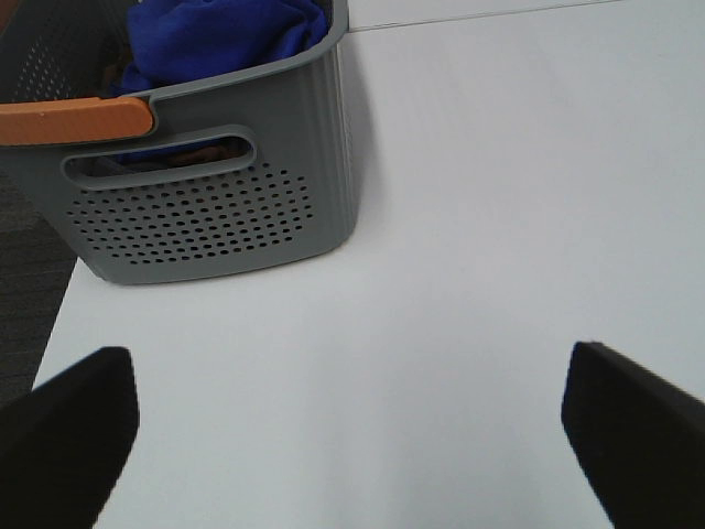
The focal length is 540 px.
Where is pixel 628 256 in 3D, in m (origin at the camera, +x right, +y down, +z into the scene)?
(0.220, 0.013, 0.435)

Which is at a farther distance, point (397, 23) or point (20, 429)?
point (397, 23)

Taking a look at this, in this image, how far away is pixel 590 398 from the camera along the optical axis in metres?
0.11

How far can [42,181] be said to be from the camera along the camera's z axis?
35.6 centimetres

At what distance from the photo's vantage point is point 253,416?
0.38 metres

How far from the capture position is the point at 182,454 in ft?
1.21

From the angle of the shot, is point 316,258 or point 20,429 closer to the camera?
point 20,429

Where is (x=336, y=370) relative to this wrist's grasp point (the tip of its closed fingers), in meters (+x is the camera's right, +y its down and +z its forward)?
(-0.010, 0.063, 0.275)

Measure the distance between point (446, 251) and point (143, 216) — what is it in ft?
0.78

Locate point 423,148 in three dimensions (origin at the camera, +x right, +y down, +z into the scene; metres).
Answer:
(0.073, -0.092, 0.541)

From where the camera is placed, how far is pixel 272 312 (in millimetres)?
435

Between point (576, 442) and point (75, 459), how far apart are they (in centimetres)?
9.9

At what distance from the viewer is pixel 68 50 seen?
20.51 inches

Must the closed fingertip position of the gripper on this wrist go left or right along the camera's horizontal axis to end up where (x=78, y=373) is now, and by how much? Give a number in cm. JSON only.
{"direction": "left", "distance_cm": 5.0}

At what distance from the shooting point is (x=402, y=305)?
1.397 ft

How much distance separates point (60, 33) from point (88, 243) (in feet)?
0.75

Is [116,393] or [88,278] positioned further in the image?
[88,278]

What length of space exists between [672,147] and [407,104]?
0.26 m

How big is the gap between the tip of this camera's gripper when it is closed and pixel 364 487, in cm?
25.4

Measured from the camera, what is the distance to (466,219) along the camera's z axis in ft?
1.56

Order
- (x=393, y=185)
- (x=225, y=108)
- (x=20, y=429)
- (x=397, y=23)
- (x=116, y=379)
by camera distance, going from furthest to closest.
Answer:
(x=397, y=23) > (x=393, y=185) > (x=225, y=108) > (x=116, y=379) > (x=20, y=429)

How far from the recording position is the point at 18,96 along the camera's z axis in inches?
16.73

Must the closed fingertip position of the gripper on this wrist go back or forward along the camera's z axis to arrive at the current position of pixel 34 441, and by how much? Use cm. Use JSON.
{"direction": "back", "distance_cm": 3.7}

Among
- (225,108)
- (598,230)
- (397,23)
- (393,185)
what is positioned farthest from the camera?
(397,23)

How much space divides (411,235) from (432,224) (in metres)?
0.02

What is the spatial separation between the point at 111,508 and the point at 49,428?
31.7 centimetres

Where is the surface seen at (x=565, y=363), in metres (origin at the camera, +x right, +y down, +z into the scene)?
(0.150, 0.086, 0.382)
